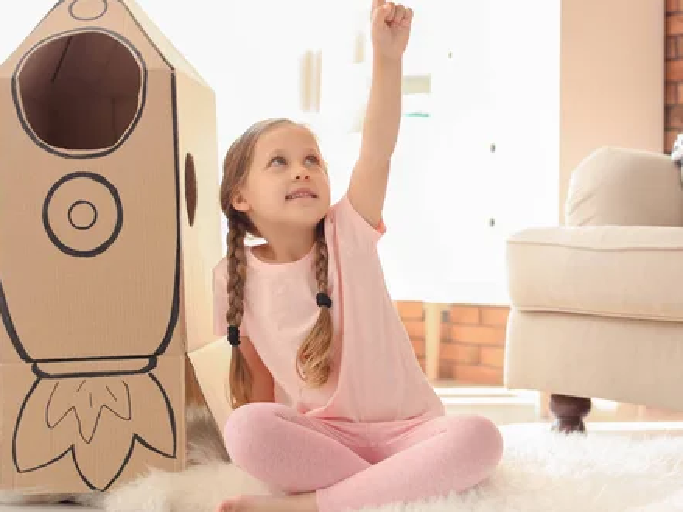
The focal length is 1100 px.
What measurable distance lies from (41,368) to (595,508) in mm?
788

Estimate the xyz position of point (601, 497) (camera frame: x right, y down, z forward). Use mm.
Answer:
(330, 306, 1404)

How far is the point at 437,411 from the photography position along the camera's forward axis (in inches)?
63.1

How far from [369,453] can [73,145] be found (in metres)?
0.94

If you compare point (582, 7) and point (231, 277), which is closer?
point (231, 277)

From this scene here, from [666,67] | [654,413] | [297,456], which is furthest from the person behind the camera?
[666,67]

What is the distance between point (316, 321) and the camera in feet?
5.20

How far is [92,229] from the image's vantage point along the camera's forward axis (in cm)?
158

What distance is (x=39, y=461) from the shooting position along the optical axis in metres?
1.56

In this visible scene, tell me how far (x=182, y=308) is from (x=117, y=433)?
200 mm

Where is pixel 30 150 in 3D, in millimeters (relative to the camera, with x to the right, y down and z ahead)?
(-452, -154, 1583)

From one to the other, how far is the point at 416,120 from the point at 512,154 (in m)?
0.37

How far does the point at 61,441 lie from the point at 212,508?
0.26 meters

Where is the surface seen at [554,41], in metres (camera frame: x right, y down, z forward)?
(0.61, -0.62, 3.14)

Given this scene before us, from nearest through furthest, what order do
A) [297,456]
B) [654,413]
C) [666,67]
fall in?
[297,456] → [654,413] → [666,67]

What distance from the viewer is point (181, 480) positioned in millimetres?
1517

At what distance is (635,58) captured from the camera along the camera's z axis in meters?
3.34

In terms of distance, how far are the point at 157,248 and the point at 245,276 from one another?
0.46 feet

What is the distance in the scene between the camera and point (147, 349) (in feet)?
5.19

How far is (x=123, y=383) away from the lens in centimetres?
157

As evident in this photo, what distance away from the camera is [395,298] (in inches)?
138

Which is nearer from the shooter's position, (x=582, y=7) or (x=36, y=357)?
(x=36, y=357)

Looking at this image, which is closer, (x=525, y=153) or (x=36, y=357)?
(x=36, y=357)
